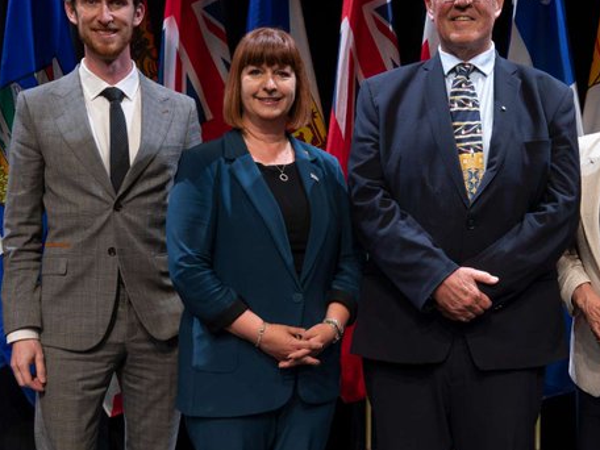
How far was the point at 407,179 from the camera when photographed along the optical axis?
2330 mm

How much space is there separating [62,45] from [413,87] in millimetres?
2147

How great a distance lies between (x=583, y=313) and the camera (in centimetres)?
230

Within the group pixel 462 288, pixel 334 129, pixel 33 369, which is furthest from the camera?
pixel 334 129

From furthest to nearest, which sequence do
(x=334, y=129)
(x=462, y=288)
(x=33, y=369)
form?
(x=334, y=129), (x=33, y=369), (x=462, y=288)

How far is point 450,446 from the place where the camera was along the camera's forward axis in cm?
235

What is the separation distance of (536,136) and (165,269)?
1.00 metres

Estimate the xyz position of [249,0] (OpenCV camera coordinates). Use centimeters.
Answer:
(-20, -98, 438)

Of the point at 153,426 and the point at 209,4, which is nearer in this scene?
the point at 153,426

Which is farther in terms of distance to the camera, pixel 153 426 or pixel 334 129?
pixel 334 129

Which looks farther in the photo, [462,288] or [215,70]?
[215,70]

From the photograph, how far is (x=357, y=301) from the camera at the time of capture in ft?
7.86

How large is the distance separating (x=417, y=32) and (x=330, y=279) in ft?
7.63

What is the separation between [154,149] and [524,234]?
99 cm

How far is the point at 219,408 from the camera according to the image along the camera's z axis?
2.31 m

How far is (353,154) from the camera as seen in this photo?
2.40 meters

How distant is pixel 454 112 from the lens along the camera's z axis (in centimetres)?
238

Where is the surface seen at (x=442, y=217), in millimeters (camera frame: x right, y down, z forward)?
(346, -18, 2290)

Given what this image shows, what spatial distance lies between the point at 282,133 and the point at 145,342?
0.66 metres

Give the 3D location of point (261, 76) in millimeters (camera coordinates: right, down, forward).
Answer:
(-84, -350, 2365)

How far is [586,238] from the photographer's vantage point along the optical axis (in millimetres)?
2339

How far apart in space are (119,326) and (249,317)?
0.43 metres

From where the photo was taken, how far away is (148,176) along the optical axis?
101 inches
